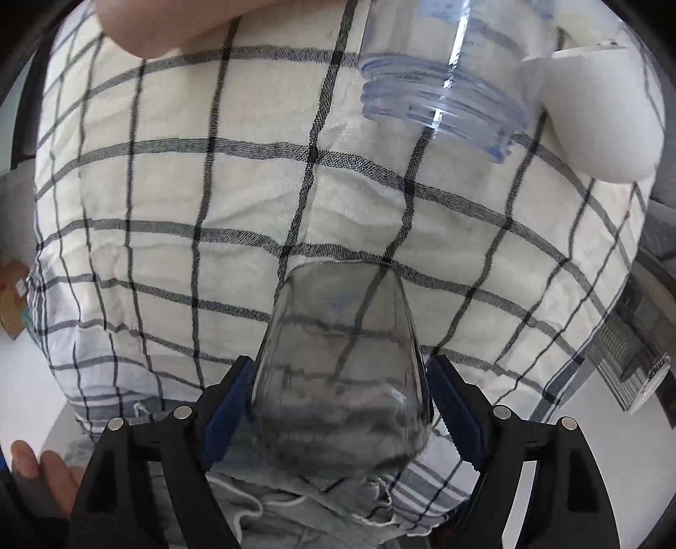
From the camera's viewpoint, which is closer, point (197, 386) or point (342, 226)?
point (342, 226)

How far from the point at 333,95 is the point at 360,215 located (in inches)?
2.31

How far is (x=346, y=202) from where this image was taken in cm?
11.6

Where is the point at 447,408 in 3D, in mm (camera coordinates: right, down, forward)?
(40, 45, 87)

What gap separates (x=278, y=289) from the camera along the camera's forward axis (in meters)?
0.143

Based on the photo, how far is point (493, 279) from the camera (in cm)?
13.4

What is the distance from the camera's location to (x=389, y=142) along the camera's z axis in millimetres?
101

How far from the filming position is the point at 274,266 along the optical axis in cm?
13.5

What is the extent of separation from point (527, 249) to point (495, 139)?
0.218 ft

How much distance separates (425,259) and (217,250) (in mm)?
112

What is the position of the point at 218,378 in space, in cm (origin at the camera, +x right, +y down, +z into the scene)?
(-10.3, 7.3, 19.0)

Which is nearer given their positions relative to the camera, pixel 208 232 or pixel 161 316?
pixel 208 232

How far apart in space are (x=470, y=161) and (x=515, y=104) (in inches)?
1.72

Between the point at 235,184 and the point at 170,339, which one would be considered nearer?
the point at 235,184

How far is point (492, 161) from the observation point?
100 mm

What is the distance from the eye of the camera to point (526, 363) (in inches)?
6.77

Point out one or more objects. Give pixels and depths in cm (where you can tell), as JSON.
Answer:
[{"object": "checked cloth", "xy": [169, 203], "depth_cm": 11.7}, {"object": "clear smoky glass cup", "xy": [342, 355]}]

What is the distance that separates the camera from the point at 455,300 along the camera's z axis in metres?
0.142
